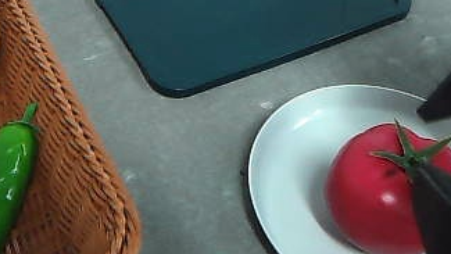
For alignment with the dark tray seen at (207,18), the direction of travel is right.
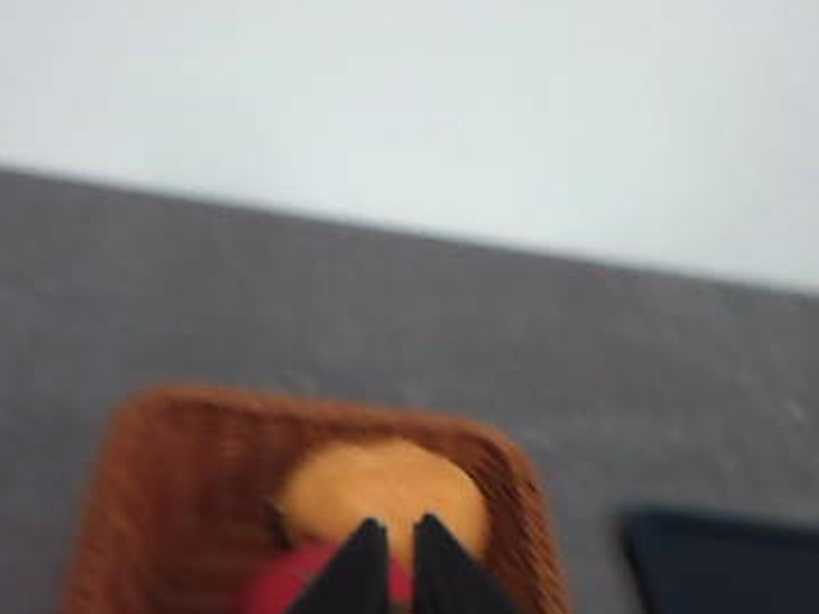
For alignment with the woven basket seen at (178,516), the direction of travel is left.
